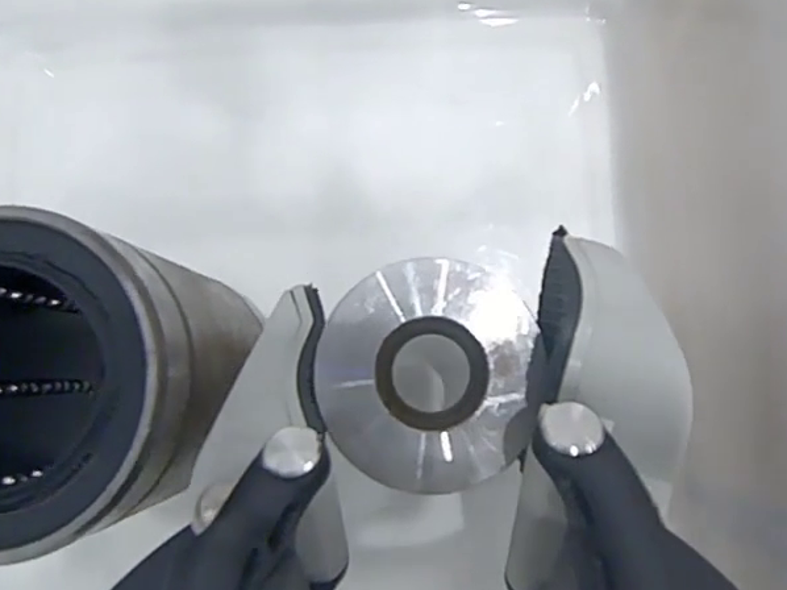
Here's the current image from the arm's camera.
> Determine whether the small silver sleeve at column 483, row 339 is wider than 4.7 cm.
no
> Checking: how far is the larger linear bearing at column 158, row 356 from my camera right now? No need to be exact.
9 cm
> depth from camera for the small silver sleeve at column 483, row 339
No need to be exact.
11 cm
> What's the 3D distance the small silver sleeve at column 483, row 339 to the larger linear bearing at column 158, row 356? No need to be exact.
5 cm
